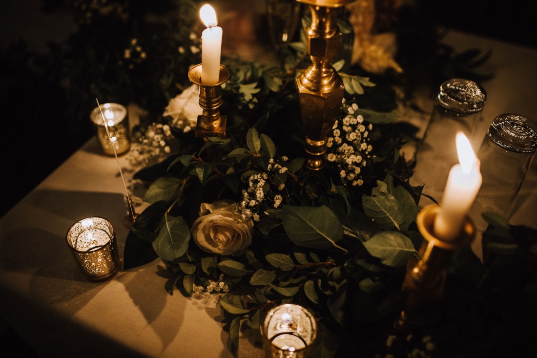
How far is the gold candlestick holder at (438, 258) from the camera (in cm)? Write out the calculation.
Opposite edges: (437, 204), (410, 327)
Physical size ≈ 16.2 cm
Size in pixels = sqrt((437 - 410)^2 + (327 - 204)^2) = 126 px
Focal length ≈ 390 px
Depth = focal length * physical size / size in pixels = 390 * 16.2 / 126 = 50.1 cm
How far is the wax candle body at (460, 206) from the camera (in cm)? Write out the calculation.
Opposite edges: (475, 162), (450, 241)
Physical size ≈ 9.2 cm
Size in pixels = sqrt((475 - 450)^2 + (241 - 162)^2) = 83 px
Depth = focal length * physical size / size in pixels = 390 * 9.2 / 83 = 43.2 cm
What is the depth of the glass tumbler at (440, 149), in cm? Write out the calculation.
Opposite edges: (469, 80), (424, 205)
Physical size ≈ 35.0 cm
Size in pixels = sqrt((469 - 424)^2 + (205 - 80)^2) = 133 px
Depth = focal length * physical size / size in pixels = 390 * 35.0 / 133 = 102.6 cm
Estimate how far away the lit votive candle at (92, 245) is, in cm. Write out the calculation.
Opposite edges: (92, 216), (92, 281)
Physical size ≈ 13.2 cm
Size in pixels = 281 - 216 = 65 px
Depth = focal length * physical size / size in pixels = 390 * 13.2 / 65 = 79.2 cm
